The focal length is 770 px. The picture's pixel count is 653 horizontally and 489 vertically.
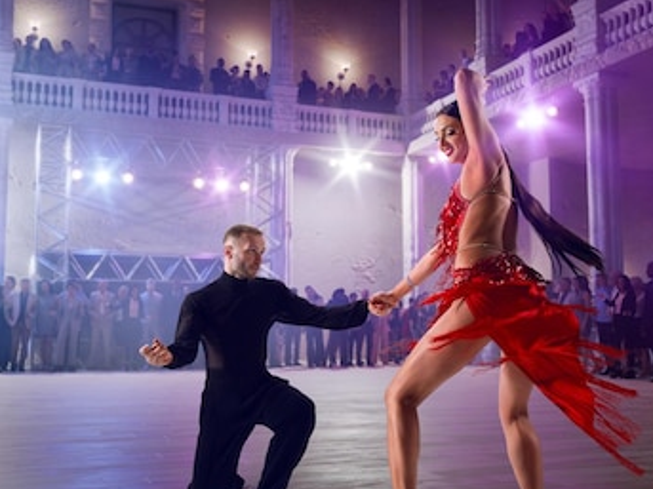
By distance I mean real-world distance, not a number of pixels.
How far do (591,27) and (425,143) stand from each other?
6266 mm

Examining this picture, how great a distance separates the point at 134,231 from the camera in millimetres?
18970

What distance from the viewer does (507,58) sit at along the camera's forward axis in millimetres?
17792

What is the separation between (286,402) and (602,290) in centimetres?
1031

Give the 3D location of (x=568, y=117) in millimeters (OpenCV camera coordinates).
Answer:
(5000, -2639, 16048)

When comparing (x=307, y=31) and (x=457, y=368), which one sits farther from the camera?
(x=307, y=31)

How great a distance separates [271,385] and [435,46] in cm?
2162

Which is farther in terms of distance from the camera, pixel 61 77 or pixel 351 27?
pixel 351 27

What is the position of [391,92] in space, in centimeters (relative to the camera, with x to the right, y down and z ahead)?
(176, -417, 2117)

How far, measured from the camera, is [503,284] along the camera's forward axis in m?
2.42

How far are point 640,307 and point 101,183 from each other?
12.5 m

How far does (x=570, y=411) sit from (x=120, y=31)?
67.2 ft

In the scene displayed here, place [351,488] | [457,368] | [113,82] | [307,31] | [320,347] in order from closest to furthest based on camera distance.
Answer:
[457,368], [351,488], [320,347], [113,82], [307,31]

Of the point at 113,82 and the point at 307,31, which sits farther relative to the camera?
the point at 307,31

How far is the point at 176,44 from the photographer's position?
21327mm

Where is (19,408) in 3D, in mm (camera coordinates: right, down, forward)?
(-2794, 1491, 6961)

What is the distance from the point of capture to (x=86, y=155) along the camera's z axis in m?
18.3

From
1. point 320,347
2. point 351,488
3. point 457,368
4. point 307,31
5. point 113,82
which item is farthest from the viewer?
point 307,31

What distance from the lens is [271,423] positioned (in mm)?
3051

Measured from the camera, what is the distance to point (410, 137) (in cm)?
2053

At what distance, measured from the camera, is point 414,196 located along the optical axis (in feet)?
67.3

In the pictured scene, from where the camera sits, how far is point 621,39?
1330 cm

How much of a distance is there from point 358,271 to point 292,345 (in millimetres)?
5808
